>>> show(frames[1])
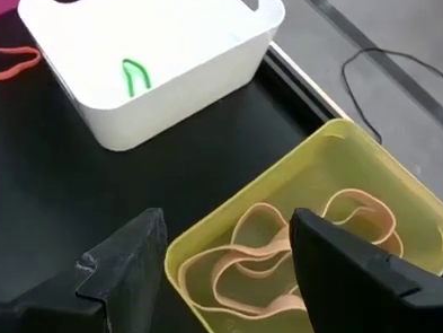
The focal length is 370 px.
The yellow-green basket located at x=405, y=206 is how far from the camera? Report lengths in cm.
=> 29.1
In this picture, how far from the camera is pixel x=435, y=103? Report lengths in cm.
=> 151.6
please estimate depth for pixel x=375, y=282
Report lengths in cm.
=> 6.8
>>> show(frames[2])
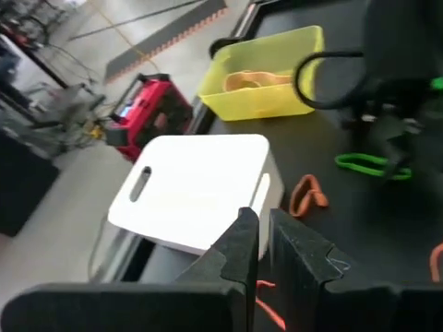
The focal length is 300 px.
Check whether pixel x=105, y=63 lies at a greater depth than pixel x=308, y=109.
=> yes
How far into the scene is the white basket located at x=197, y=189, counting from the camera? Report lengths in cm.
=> 39.9
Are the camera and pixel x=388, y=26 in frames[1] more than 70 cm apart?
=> yes
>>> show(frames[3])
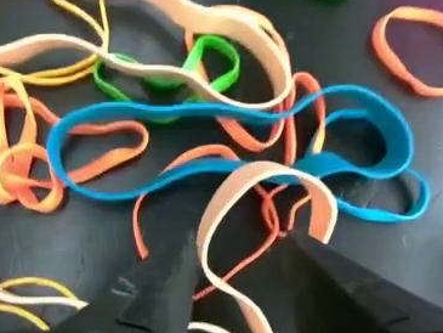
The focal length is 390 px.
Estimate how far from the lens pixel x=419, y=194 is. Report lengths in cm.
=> 19.7
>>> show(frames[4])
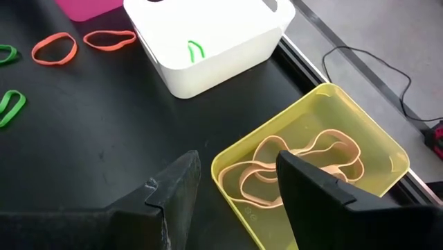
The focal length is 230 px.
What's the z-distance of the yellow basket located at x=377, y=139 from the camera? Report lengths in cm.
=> 25.5
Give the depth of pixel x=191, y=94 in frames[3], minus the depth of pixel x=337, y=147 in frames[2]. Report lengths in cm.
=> -20.0
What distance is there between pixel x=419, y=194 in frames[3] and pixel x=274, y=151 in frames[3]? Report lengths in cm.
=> 7.7
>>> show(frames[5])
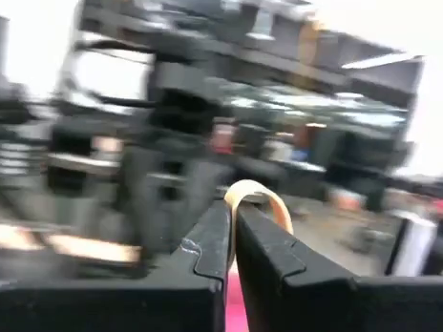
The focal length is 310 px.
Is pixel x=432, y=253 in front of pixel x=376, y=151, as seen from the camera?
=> yes
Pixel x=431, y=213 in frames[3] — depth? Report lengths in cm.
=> 19.7
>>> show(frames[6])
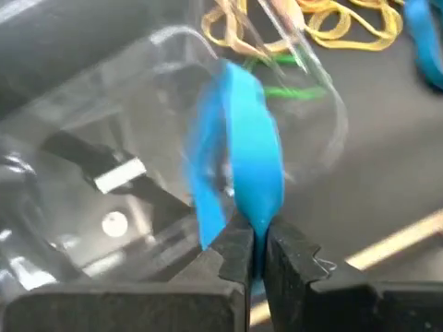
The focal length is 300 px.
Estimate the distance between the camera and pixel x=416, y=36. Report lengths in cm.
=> 26.4
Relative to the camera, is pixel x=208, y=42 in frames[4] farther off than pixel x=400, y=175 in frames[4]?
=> yes
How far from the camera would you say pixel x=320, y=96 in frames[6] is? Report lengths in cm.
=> 25.9
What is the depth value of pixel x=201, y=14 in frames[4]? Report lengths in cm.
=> 35.3
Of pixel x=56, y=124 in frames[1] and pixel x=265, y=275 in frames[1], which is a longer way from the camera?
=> pixel x=56, y=124 in frames[1]
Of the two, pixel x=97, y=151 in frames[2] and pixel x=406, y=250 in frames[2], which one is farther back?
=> pixel x=97, y=151 in frames[2]
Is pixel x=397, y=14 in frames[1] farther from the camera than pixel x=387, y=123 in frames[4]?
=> yes
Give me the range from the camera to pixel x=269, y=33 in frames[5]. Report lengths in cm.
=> 376.0
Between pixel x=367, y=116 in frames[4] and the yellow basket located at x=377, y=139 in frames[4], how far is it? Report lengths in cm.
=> 2.9
